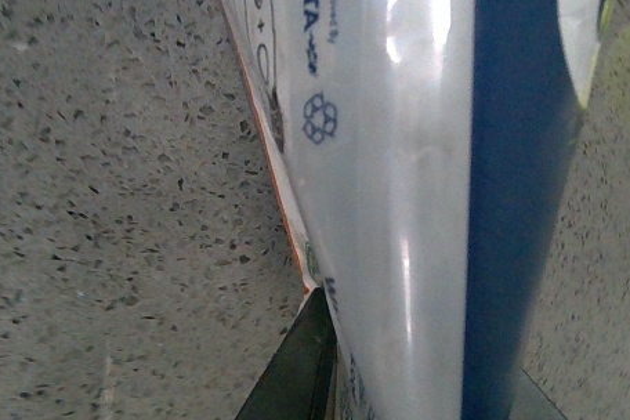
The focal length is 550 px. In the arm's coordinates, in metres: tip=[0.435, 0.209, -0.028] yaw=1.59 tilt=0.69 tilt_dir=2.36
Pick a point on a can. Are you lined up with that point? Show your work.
Can: pixel (431, 192)
Spot straight below the gripper: (245, 254)
Gap right in the image ≈ -0.021 m (as if seen from straight overhead; perspective puts the point's pixel right of the landing spot)
Gap up in the image ≈ 0.024 m
Image right, in the arm's axes = (cos(yaw), sin(yaw)) = (cos(1.59), sin(1.59)) = (-0.019, 1.000)
Image up, in the arm's axes = (-sin(yaw), cos(yaw)) = (-1.000, -0.019)
Move = gap right × image right + gap up × image up = -0.021 × (-0.019, 1.000) + 0.024 × (-1.000, -0.019) = (-0.024, -0.021) m
Goal = tip + move = (0.435, 0.209) + (-0.024, -0.021) = (0.411, 0.188) m
Length of the move = √((-0.024)² + (-0.021)²) = 0.032 m
Lined up (within 0.02 m)? 0.032 ≥ 0.02, so no
